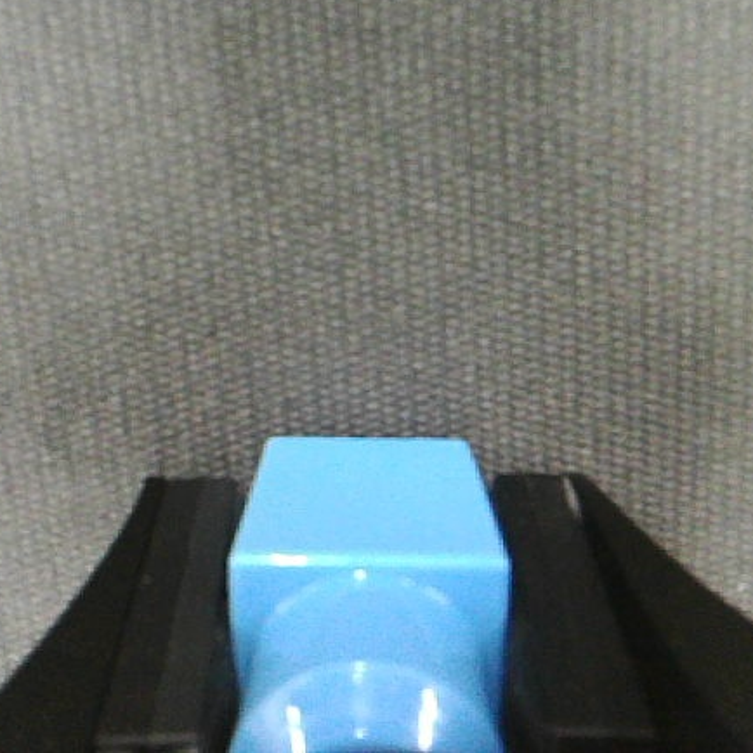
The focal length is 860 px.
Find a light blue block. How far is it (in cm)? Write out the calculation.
Position in the image: (368, 563)
Edges: (229, 595), (507, 595)
Apparent size = 507 − 229 = 278 px
Physical size ≈ 2.8 cm
Depth = focal length × physical size / apparent size = 860 × 2.8 / 278 = 8.7 cm
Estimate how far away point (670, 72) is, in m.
0.11
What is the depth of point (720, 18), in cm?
11.0
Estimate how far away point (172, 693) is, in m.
0.07
